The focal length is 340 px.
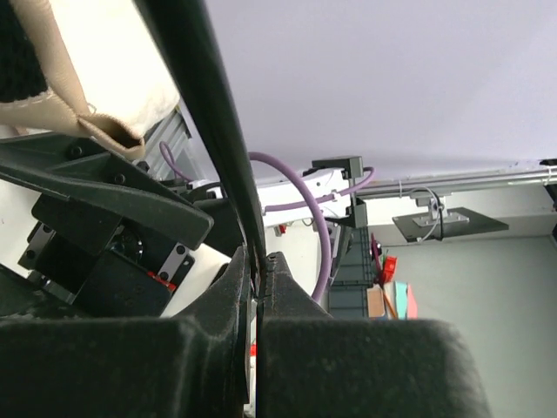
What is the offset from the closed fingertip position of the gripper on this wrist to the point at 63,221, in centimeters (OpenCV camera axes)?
(-12.8, -1.4, 5.9)

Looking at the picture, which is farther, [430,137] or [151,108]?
[430,137]

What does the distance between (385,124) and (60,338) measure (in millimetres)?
830

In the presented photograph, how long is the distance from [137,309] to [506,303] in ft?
10.619

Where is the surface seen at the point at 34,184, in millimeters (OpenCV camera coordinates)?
(-112, -13, 153)

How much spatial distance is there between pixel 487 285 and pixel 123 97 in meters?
3.197

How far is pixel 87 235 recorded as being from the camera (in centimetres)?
20.9

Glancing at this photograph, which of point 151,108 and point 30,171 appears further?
point 151,108

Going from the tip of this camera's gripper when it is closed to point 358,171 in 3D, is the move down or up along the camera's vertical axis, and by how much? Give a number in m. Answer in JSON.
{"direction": "up", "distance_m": 0.071}

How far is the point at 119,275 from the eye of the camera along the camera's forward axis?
0.212 m

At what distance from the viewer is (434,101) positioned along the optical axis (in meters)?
0.737

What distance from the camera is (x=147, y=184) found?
20.4 cm

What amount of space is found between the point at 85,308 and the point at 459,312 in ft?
10.048

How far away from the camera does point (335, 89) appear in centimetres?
74.3

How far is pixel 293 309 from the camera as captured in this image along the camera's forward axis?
0.081 metres

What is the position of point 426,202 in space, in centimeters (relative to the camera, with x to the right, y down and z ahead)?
(37.4, -2.8, 86.9)

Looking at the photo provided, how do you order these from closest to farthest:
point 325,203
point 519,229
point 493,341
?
point 325,203 < point 493,341 < point 519,229

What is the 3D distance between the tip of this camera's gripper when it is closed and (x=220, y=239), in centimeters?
14.2

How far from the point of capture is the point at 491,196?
3.081 metres

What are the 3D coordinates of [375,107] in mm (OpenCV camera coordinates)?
(213, -237, 762)

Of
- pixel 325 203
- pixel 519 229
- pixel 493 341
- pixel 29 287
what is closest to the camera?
pixel 29 287

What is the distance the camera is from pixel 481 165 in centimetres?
84.2

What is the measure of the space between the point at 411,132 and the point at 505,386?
7.965ft

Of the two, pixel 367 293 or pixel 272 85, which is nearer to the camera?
pixel 272 85

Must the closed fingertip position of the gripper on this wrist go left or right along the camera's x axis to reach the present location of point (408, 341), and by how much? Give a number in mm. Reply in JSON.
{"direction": "right", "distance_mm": 18}

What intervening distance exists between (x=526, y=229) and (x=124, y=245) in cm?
365.0

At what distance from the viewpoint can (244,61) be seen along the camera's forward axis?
71.9 cm
